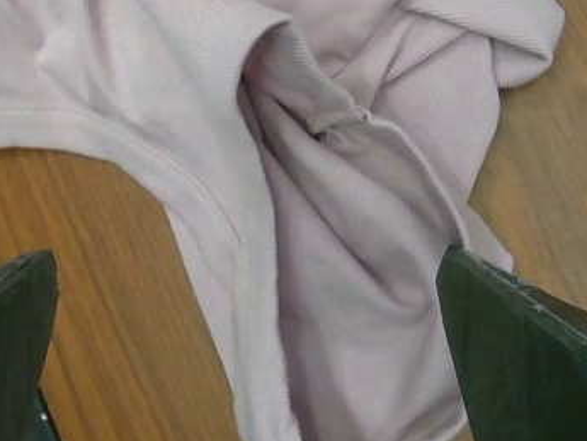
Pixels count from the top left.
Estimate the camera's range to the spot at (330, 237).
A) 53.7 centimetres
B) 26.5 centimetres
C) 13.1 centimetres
B) 26.5 centimetres
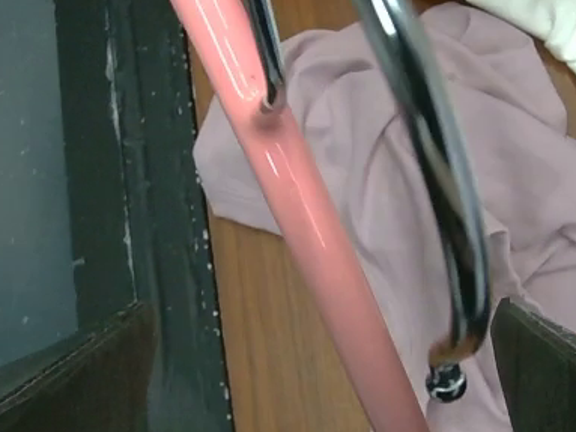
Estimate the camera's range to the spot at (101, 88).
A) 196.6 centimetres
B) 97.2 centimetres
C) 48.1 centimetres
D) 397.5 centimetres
C) 48.1 centimetres
